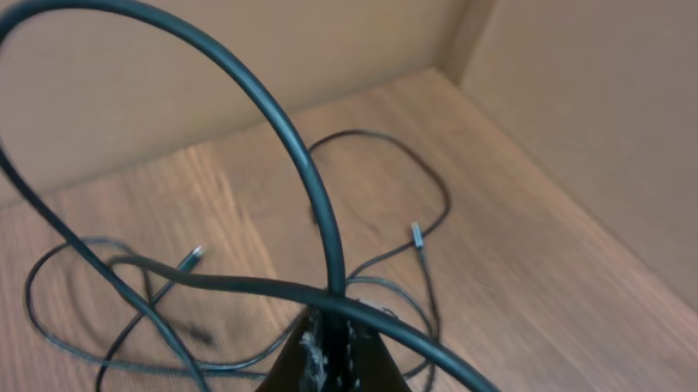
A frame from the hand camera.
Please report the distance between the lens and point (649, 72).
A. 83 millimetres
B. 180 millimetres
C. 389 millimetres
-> C. 389 millimetres
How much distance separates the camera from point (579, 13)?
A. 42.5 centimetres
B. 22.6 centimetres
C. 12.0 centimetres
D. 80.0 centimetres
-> A. 42.5 centimetres
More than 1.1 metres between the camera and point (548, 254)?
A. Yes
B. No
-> B. No
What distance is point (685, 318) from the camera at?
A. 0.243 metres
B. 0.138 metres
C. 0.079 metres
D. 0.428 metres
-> D. 0.428 metres
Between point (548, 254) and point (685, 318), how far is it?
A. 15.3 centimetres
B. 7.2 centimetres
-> A. 15.3 centimetres
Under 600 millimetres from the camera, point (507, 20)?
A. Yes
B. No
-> A. Yes
